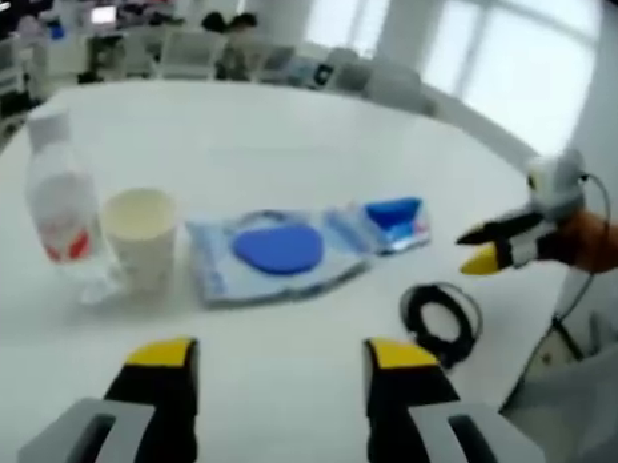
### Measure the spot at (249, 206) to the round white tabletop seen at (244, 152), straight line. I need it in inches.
about 6.8 inches

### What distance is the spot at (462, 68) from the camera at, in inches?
about 78.3 inches

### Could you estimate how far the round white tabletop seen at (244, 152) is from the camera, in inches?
about 19.8 inches

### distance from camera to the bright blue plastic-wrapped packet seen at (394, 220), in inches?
about 16.4 inches

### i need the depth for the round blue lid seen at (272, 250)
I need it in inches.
about 12.2 inches

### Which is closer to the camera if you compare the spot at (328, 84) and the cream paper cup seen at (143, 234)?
the cream paper cup seen at (143, 234)

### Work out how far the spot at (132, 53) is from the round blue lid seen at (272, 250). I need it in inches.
about 114.9 inches

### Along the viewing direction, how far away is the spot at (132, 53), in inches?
about 77.1 inches

